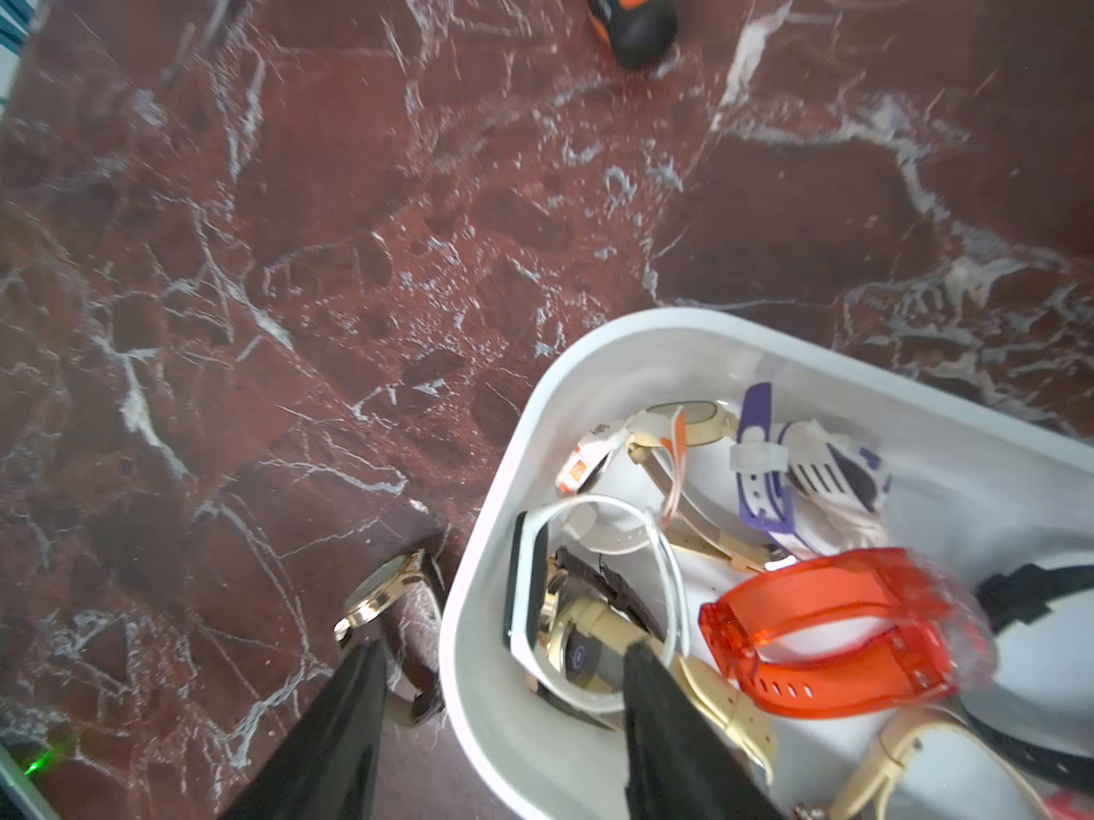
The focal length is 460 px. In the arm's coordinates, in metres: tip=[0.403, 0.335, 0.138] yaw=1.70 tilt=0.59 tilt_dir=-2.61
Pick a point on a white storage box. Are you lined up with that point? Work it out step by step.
White storage box: pixel (1002, 497)
Spot straight below the gripper: (558, 555)
Gap right in the image ≈ 0.154 m
Gap up in the image ≈ 0.026 m
Image right, in the arm's axes = (cos(yaw), sin(yaw)) = (cos(1.70), sin(1.70)) = (-0.129, 0.992)
Image up, in the arm's axes = (-sin(yaw), cos(yaw)) = (-0.992, -0.129)
Move = gap right × image right + gap up × image up = 0.154 × (-0.129, 0.992) + 0.026 × (-0.992, -0.129) = (-0.046, 0.149) m
New position = tip + move = (0.403, 0.335) + (-0.046, 0.149) = (0.357, 0.484) m
Length of the move = √((-0.046)² + 0.149²) = 0.156 m
Lined up (within 0.02 m)? 0.156 ≥ 0.02, so no
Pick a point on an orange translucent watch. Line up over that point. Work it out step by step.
Orange translucent watch: pixel (929, 656)
Spot straight below the gripper: (558, 555)
Gap right in the image ≈ 0.120 m
Gap up in the image ≈ -0.021 m
Image right, in the arm's axes = (cos(yaw), sin(yaw)) = (cos(1.70), sin(1.70)) = (-0.129, 0.992)
Image up, in the arm's axes = (-sin(yaw), cos(yaw)) = (-0.992, -0.129)
Move = gap right × image right + gap up × image up = 0.120 × (-0.129, 0.992) + (-0.021) × (-0.992, -0.129) = (0.005, 0.122) m
New position = tip + move = (0.403, 0.335) + (0.005, 0.122) = (0.408, 0.457) m
Length of the move = √(0.005² + 0.122²) = 0.122 m
Lined up before the move (within 0.02 m)? 0.122 ≥ 0.02, so no
